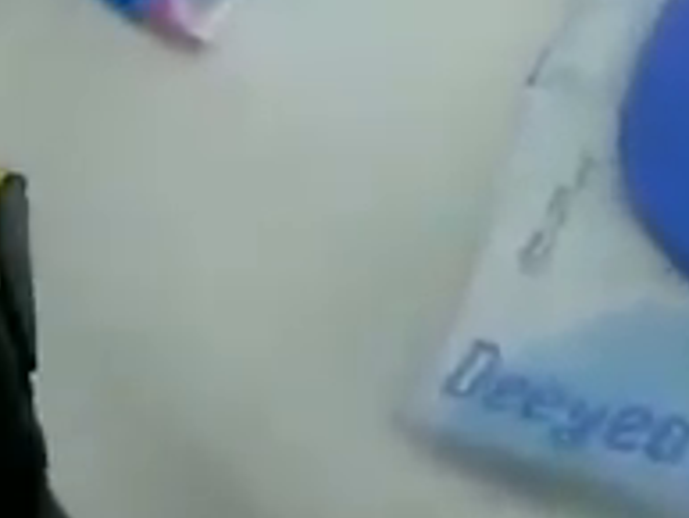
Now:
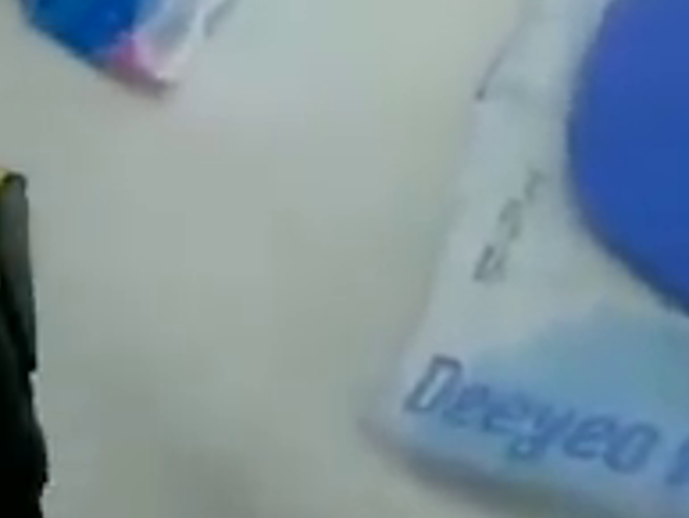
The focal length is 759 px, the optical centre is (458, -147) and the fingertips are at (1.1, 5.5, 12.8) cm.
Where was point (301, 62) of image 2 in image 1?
[347, 30]
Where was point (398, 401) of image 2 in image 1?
[435, 385]
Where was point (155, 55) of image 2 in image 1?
[192, 12]
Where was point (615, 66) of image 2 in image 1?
[670, 60]
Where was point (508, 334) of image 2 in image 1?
[554, 322]
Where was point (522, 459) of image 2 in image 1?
[564, 448]
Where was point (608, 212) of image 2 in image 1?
[657, 206]
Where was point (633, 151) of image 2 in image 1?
[685, 147]
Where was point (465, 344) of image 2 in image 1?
[508, 331]
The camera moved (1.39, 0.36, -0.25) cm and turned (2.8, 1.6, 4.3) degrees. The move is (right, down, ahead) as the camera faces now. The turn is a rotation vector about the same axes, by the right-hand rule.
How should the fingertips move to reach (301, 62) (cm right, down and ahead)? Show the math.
Same point in image 1: (347, 30)
Lens distortion: too large to triangulate
Depth by eye ≈ 24.7 cm
Right of the camera ≈ -5.3 cm
Down from the camera ≈ 7.1 cm
From the fingertips = (right, down, depth) − fingertips = (-5.3, 7.1, 24.7) − (1.1, 5.5, 12.8) = (-6.4, 1.6, 11.9) cm
Between the fingers? no
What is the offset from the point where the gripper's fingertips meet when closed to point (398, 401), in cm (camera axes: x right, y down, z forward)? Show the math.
Same point in image 1: (435, 385)
Lens distortion: too large to triangulate
Depth by eye ≈ 13.6 cm
Right of the camera ≈ -1.4 cm
Down from the camera ≈ 12.2 cm
From the fingertips = (right, down, depth) − fingertips = (-1.4, 12.2, 13.6) − (1.1, 5.5, 12.8) = (-2.5, 6.7, 0.8) cm
Between the fingers? no
